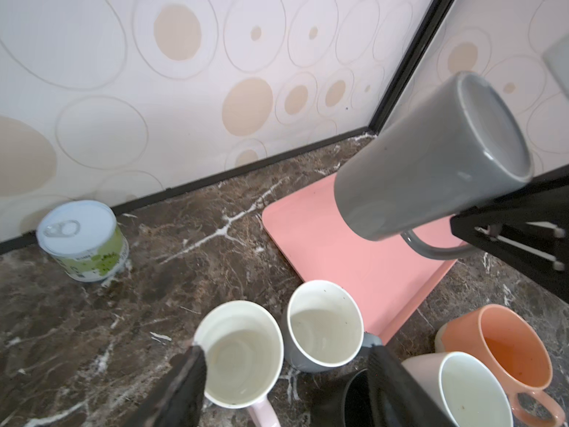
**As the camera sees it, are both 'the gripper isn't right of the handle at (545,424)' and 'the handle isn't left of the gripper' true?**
Yes.

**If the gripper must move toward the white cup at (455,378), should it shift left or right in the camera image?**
Right.

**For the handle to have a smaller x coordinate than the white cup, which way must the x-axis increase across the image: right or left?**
Left.

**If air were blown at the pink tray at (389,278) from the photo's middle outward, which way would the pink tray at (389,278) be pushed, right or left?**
Right.

